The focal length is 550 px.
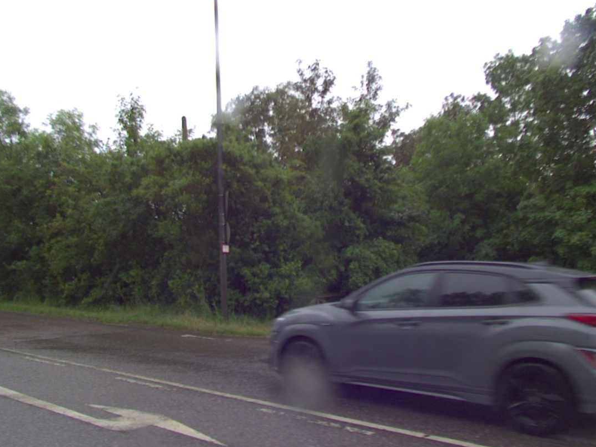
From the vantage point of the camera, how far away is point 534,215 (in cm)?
2367

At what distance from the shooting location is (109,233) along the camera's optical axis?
18277 millimetres

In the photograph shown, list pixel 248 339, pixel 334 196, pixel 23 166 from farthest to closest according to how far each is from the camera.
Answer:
pixel 23 166 → pixel 334 196 → pixel 248 339

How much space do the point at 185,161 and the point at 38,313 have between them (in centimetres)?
799

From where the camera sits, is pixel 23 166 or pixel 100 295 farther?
pixel 23 166

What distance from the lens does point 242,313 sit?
14581mm

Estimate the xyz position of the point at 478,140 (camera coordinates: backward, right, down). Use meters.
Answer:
(-25.24, 8.03, -3.55)

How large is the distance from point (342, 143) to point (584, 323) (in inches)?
572

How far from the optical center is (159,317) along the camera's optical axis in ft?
47.0

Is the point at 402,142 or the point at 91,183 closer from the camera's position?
the point at 91,183

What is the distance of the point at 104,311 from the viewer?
16.6m

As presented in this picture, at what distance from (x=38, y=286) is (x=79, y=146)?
6.63m

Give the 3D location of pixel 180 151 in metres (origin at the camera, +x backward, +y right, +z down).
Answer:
(-15.77, -3.33, -1.97)

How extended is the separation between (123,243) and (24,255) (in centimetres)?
999

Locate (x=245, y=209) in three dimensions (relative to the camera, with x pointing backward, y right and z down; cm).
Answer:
(-1523, -145, -36)

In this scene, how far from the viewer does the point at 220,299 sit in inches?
600

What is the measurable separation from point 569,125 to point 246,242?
1408 centimetres

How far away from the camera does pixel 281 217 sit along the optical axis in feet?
49.3

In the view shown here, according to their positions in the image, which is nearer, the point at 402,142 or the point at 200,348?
the point at 200,348

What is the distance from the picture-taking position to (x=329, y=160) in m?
18.6

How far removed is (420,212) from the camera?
66.8 ft

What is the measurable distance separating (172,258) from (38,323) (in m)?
3.92

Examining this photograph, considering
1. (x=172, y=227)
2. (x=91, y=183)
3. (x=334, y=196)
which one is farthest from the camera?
(x=91, y=183)
